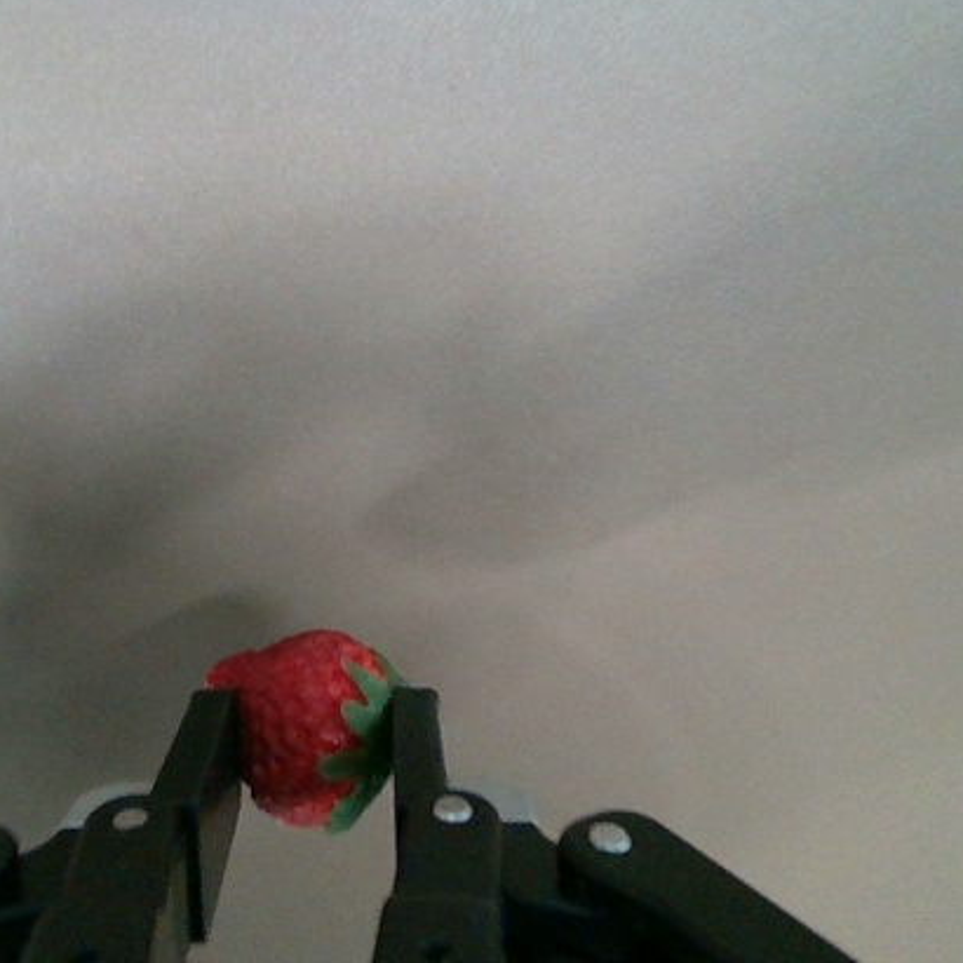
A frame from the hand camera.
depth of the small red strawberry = 0.148 m.
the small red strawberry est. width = 0.025 m.
